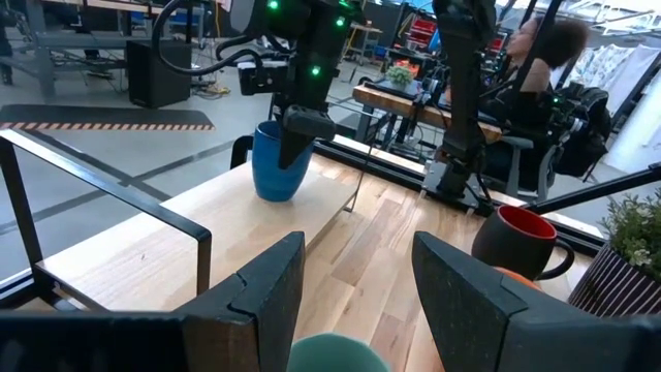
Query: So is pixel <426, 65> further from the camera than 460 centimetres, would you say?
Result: No
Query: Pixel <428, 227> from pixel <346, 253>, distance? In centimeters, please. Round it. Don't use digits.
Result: Twenty centimetres
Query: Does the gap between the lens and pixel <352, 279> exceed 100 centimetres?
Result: No
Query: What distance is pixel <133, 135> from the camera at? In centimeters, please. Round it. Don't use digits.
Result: Two hundred sixty-six centimetres
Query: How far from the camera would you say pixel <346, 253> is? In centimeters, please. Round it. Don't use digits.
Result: Fifty-one centimetres
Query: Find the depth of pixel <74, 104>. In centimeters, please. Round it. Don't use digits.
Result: Two hundred ninety-two centimetres
